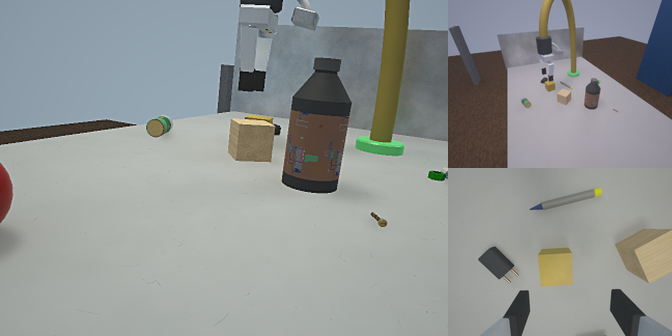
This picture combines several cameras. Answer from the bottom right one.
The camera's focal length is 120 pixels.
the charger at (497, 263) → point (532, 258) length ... 5.5 cm
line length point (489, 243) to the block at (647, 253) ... 24.2 cm
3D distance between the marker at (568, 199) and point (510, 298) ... 20.3 cm
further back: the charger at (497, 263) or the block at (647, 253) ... the charger
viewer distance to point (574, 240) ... 21.1 cm
